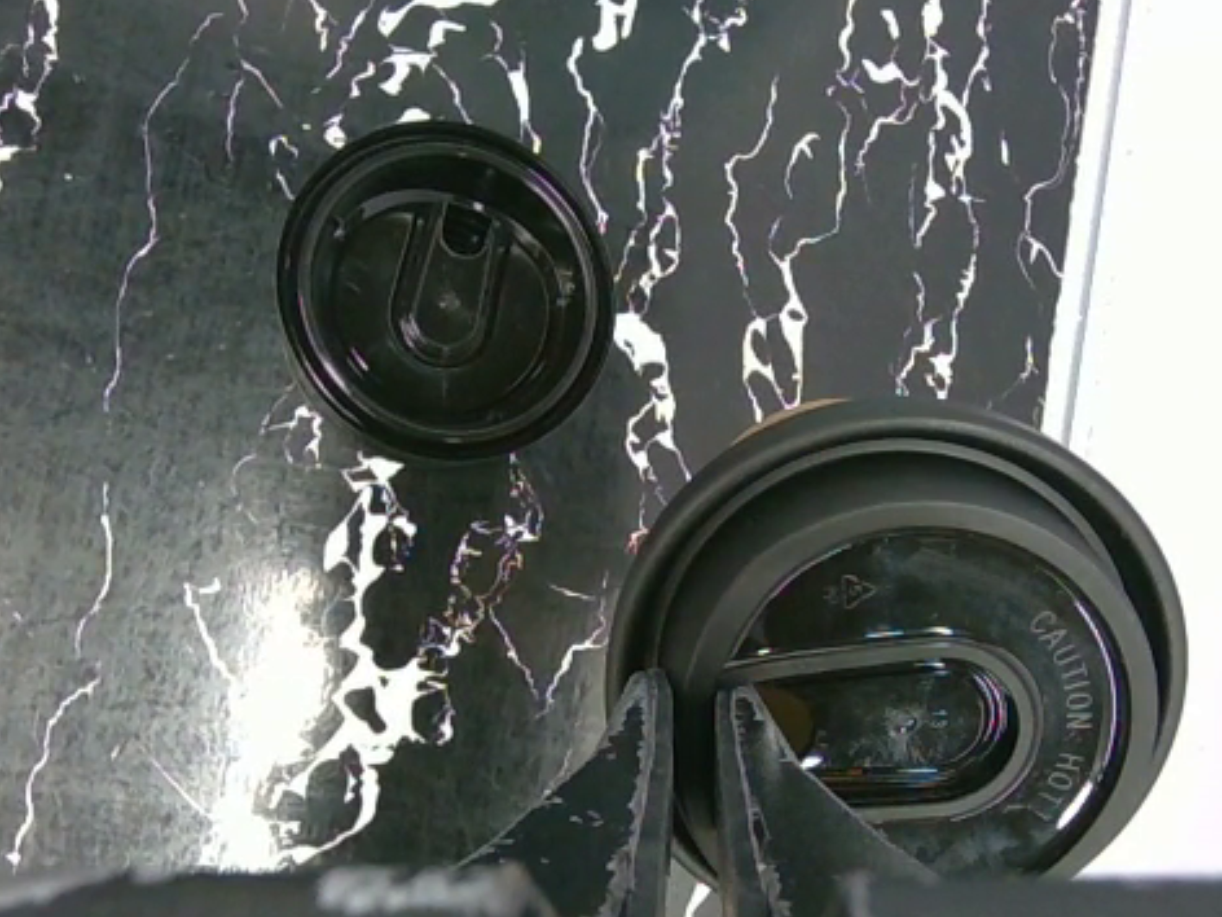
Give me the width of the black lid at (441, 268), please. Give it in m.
About 0.088 m

